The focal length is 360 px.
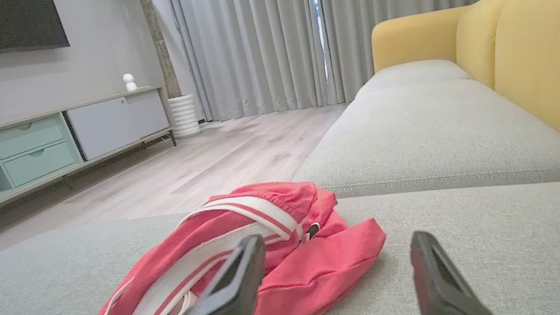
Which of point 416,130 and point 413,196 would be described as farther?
point 416,130

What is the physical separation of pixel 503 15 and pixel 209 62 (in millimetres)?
3284

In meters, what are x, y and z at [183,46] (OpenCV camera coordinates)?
(-0.992, -1.144, 4.198)

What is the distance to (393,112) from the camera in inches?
39.31

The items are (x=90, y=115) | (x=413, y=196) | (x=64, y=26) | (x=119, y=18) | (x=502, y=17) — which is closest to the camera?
(x=413, y=196)

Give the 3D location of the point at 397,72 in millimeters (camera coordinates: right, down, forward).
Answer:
(709, -514, 2203)

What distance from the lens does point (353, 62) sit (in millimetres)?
3688

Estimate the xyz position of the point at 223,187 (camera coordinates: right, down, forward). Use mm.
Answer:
(-282, 156, 1899)

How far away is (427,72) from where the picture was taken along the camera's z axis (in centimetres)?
185.7

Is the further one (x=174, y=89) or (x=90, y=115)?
(x=174, y=89)

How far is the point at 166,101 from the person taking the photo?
3.291 m

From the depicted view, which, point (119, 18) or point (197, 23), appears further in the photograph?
point (197, 23)

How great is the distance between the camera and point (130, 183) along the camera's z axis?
2.384 metres

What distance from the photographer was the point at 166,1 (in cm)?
409.4

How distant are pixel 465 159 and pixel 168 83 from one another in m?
3.301

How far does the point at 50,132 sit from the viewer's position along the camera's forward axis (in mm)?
2275

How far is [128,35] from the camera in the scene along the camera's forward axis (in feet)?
11.464

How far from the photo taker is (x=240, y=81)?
4.120 metres

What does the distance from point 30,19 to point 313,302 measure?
9.702 feet

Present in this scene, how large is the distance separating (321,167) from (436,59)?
2.205 meters

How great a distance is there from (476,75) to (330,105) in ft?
6.951

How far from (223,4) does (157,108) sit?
144.4cm

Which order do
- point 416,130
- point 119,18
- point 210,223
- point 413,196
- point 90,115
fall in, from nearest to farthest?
point 210,223, point 413,196, point 416,130, point 90,115, point 119,18
